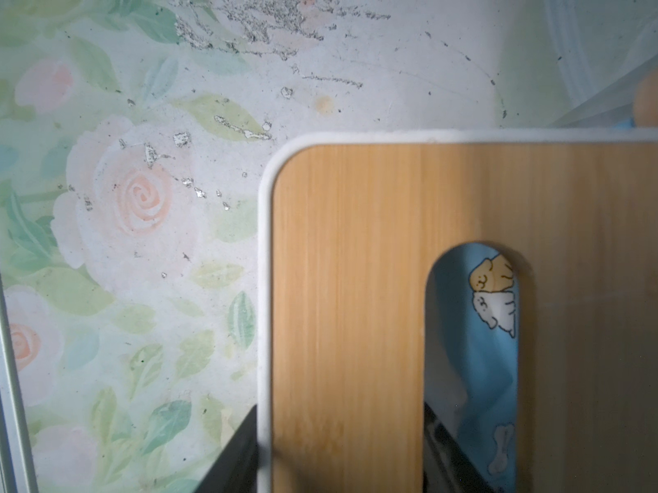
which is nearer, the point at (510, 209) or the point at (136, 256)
point at (510, 209)

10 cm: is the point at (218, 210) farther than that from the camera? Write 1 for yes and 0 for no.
1

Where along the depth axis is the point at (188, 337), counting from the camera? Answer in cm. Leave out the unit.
19.7

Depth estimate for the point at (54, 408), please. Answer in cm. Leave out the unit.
20.0

